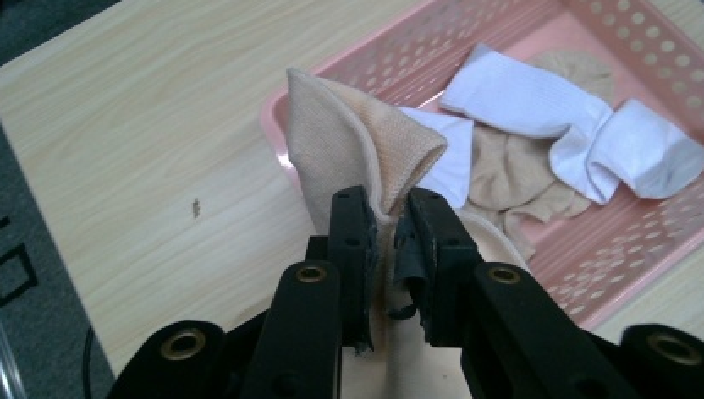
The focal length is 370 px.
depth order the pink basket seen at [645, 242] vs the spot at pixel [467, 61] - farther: spot at pixel [467, 61]
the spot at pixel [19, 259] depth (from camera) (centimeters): 96
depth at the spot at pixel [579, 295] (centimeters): 22
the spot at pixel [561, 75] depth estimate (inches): 12
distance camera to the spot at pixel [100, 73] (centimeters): 33
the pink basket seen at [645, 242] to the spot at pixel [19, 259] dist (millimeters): 1285
